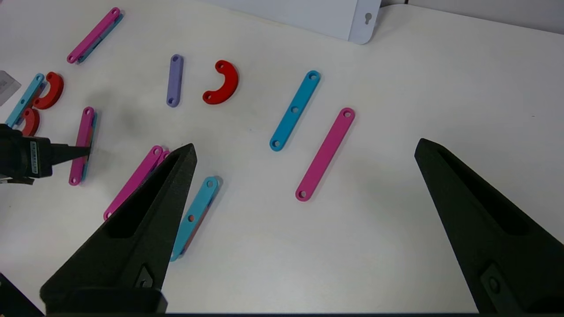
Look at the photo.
Operator: What distance is the spot at pixel 417,281 from the camera at?
Robot: About 29.7 cm
Operator: Next, the distance between the spot at pixel 93,57 and the spot at pixel 190,136.
Robot: About 27.5 cm
Operator: From where this photo was taken, how far away is the spot at pixel 150,115?
Robot: About 44.3 cm
